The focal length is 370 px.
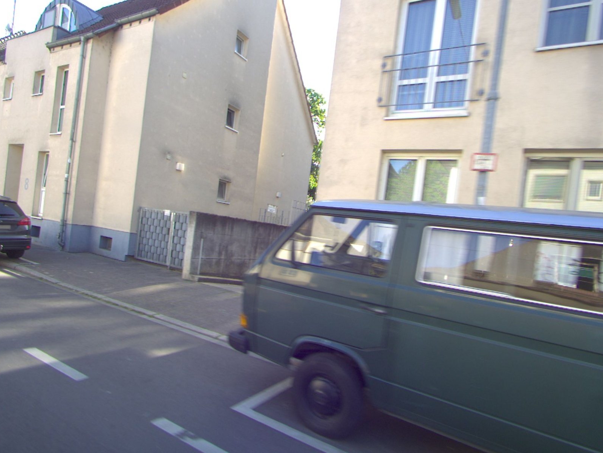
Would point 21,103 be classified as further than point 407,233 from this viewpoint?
Yes

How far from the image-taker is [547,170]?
225 inches

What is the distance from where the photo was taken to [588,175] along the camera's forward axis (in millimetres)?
5460

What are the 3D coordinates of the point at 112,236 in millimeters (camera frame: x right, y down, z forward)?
(-5790, 285, 11122)

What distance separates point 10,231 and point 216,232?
460 cm

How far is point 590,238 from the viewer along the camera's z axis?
88.8 inches

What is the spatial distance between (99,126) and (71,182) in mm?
1906

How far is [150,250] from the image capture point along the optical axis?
10.6 meters

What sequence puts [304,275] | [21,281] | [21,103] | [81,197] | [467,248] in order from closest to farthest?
[467,248] < [304,275] < [21,281] < [81,197] < [21,103]

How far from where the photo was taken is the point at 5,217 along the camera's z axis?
800 cm

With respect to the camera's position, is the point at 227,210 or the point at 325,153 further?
the point at 227,210

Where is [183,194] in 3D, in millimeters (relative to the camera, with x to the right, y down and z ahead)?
(-3988, -1030, 12396)

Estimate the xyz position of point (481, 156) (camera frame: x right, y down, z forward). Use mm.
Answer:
(2067, -771, 4396)

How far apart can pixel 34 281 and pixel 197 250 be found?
3341mm

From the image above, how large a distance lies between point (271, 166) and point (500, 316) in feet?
52.7

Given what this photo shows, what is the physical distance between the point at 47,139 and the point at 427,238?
13.6 m

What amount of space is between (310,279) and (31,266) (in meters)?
8.28

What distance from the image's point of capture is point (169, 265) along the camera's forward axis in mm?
10155

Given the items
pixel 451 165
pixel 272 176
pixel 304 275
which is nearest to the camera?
pixel 304 275

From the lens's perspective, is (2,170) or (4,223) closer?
(4,223)

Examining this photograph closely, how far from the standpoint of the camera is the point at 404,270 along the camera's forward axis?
8.87 ft

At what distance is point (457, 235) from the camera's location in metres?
2.71

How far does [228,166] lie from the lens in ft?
46.5
